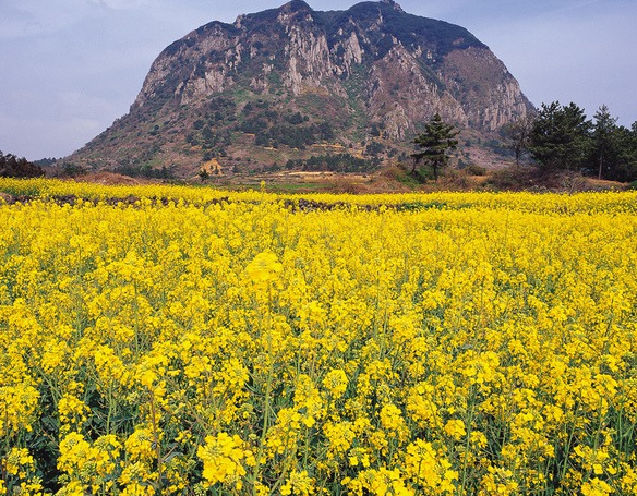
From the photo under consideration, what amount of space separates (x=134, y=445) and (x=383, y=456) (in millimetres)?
2077

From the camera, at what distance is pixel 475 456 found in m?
3.62

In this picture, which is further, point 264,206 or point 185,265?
point 264,206

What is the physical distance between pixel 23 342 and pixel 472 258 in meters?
8.71

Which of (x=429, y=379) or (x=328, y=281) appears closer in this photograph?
(x=429, y=379)

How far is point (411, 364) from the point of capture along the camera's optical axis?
14.4ft

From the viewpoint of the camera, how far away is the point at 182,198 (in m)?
19.9

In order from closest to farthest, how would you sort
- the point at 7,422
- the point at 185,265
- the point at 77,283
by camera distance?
the point at 7,422, the point at 77,283, the point at 185,265

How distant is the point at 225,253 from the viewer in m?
8.62

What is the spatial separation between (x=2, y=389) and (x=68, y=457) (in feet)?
3.19

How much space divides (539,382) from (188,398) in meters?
3.37

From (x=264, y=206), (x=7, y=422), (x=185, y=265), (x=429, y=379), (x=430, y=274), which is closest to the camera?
(x=7, y=422)

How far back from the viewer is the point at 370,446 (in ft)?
11.4

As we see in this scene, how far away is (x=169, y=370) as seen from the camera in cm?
377

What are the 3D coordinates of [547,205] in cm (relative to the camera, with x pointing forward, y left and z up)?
(2463, -1225, 247)

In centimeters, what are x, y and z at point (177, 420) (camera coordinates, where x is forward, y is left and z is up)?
(339, 119, -140)

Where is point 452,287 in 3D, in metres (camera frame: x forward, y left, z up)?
(7.52, -2.19, -0.63)

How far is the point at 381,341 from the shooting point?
5.14 metres

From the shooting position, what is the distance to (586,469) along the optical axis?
375 cm

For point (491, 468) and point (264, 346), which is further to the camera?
point (264, 346)

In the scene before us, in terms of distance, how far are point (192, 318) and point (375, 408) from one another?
2.35 m

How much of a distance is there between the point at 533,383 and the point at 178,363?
145 inches

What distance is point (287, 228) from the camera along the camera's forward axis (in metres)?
11.8
